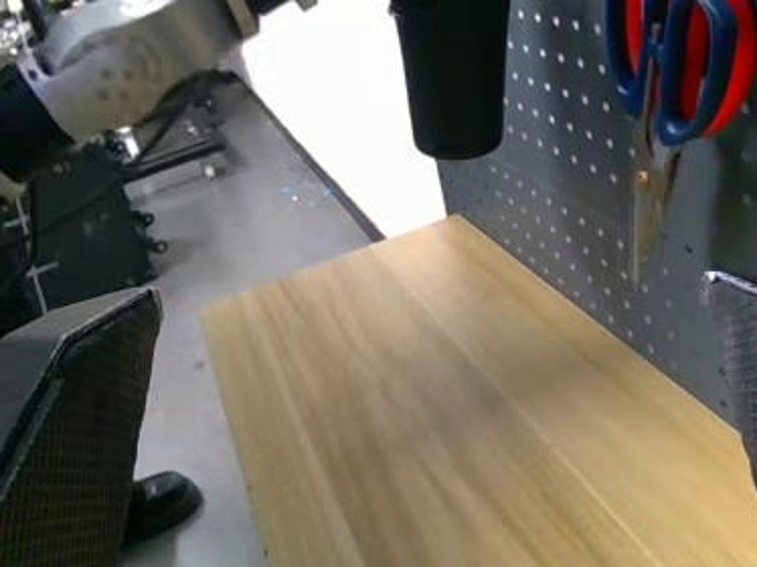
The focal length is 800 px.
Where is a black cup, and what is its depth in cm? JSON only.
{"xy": [450, 17], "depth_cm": 45.8}
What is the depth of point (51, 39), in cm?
41.7
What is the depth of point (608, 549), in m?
0.413
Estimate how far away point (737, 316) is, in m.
0.096
